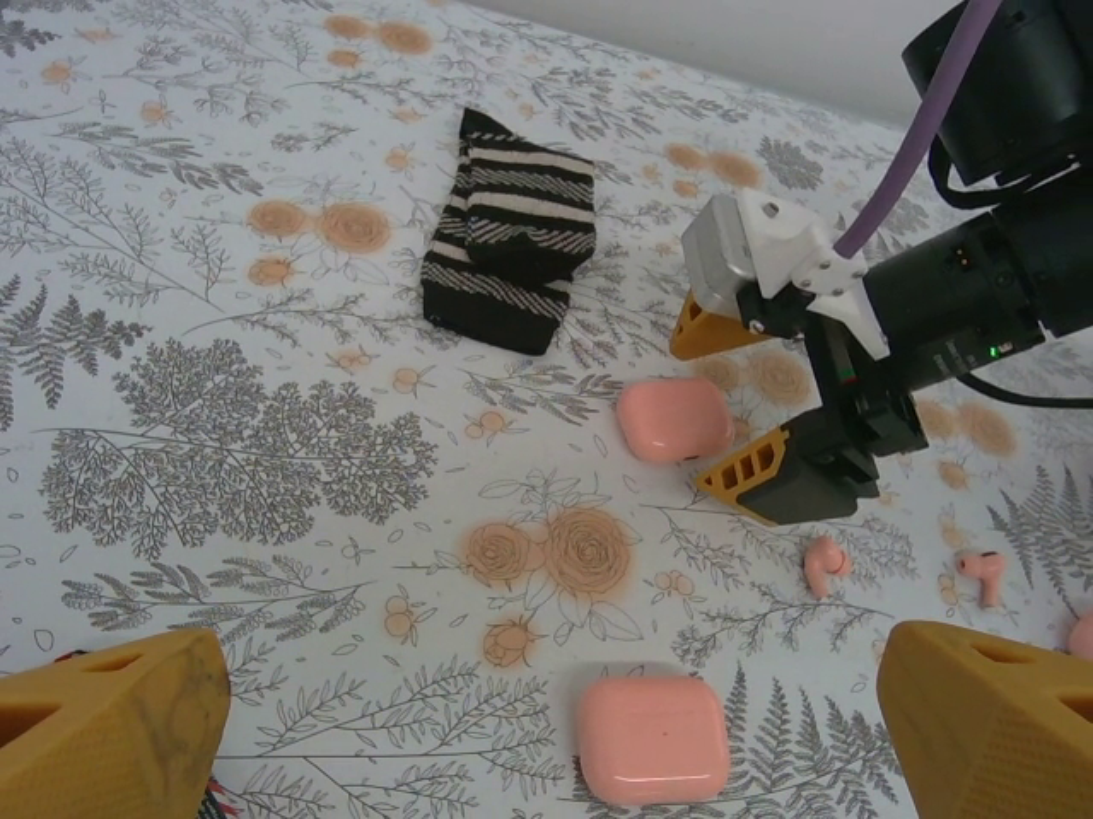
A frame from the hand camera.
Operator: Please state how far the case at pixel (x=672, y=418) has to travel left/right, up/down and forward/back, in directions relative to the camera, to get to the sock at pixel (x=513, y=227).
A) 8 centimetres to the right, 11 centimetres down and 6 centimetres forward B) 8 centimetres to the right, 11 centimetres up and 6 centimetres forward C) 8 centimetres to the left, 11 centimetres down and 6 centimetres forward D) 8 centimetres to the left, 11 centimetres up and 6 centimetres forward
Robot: D) 8 centimetres to the left, 11 centimetres up and 6 centimetres forward
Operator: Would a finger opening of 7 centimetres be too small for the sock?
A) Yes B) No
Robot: A) Yes
